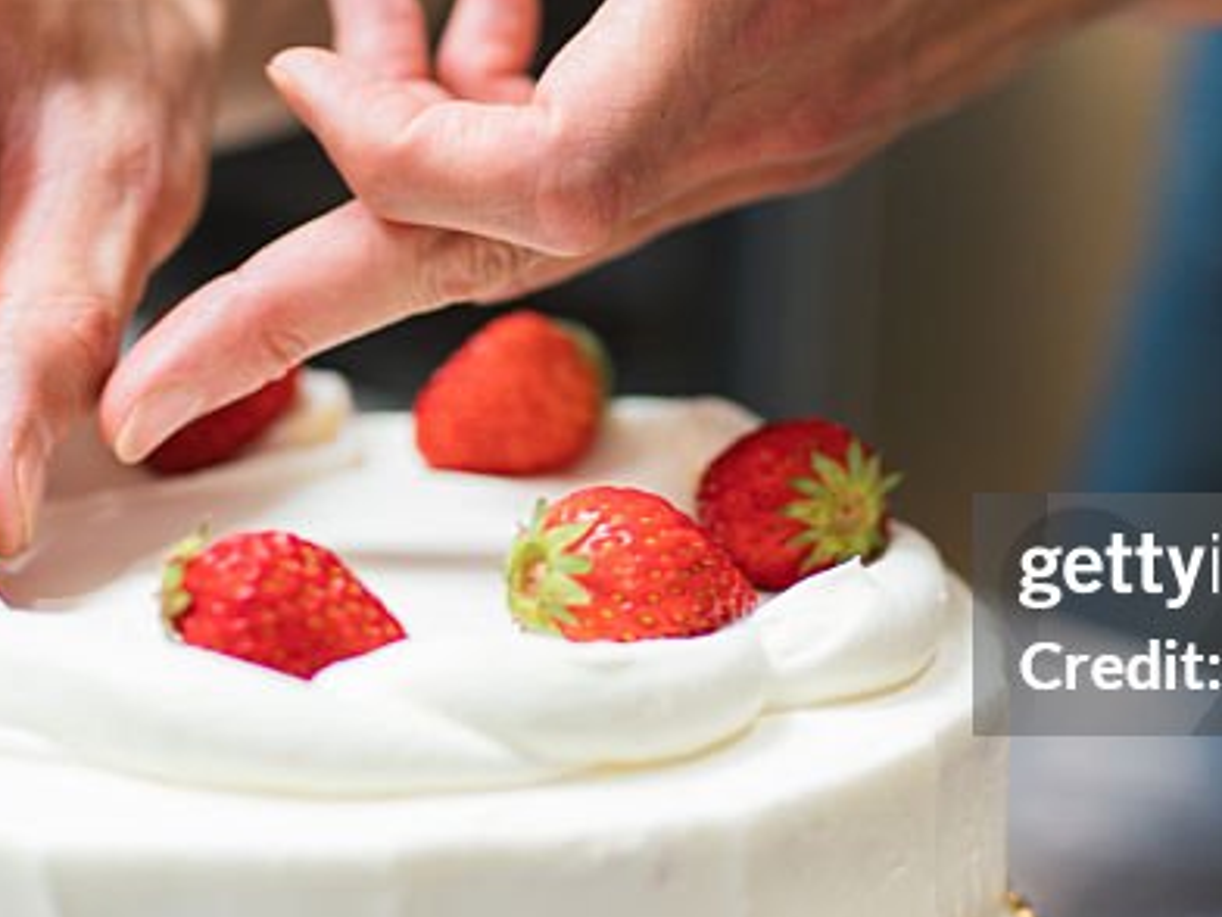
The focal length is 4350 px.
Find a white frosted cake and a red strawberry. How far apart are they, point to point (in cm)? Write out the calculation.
White frosted cake: pixel (344, 884), depth: about 56.2 cm
Red strawberry: pixel (621, 569), depth: about 60.8 cm
Difference in the image plane: about 5.1 cm
Depth difference = 60.8 - 56.2 = 4.6 cm
Straight-line distance = sqrt(difference in the image plane^2 + depth difference^2) = sqrt(5.1^2 + 4.6^2) = 6.9 cm
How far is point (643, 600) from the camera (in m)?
0.606
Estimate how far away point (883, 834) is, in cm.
59.9
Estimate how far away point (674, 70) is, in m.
0.627
